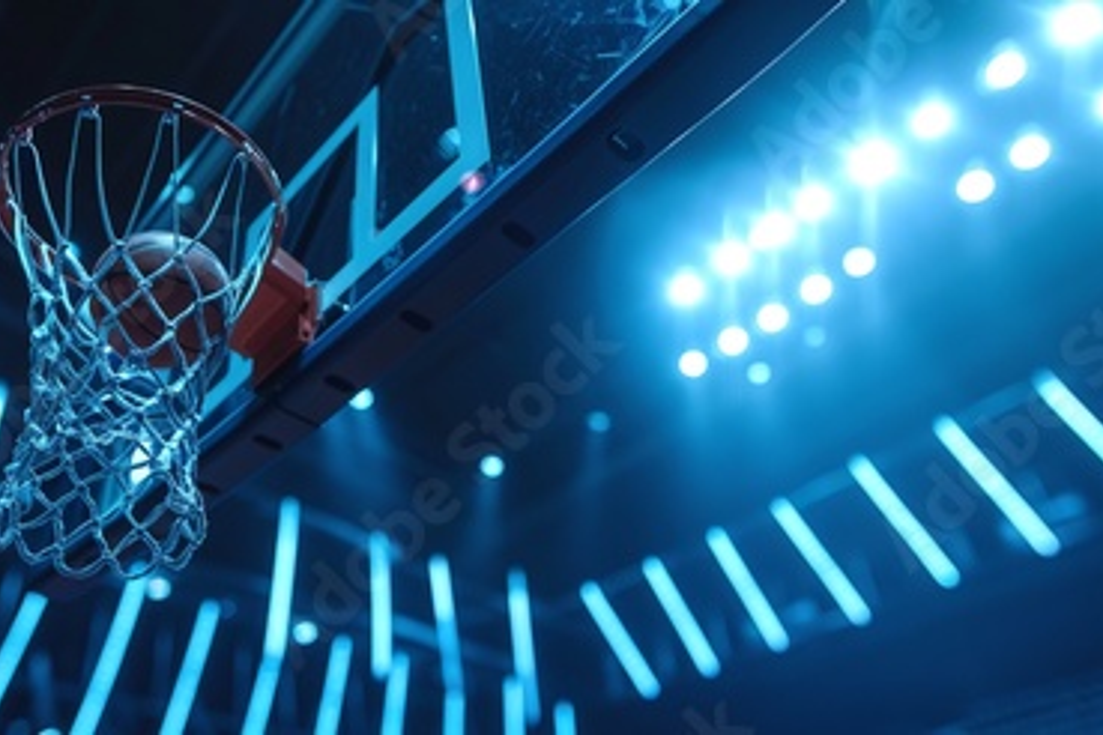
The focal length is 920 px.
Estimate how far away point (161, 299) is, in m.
1.680
